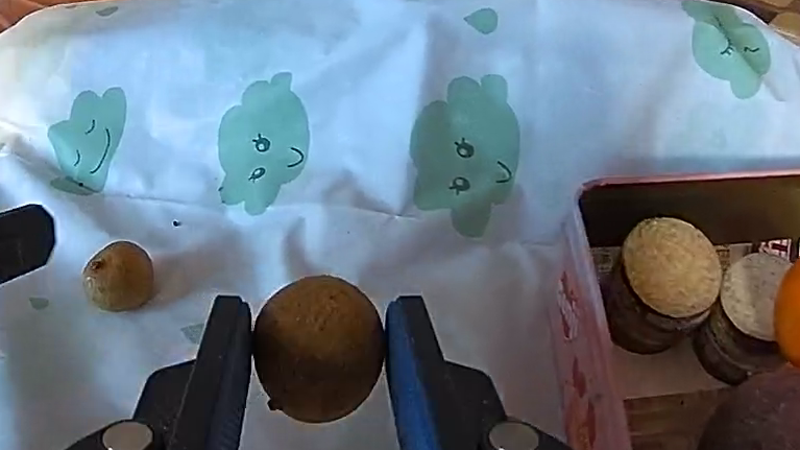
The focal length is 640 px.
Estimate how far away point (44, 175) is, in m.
0.30
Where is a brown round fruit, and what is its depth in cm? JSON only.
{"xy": [316, 348], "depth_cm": 11.1}
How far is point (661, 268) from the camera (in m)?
0.16
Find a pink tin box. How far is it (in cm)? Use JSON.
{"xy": [589, 348], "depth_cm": 14.1}
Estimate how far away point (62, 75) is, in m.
0.32
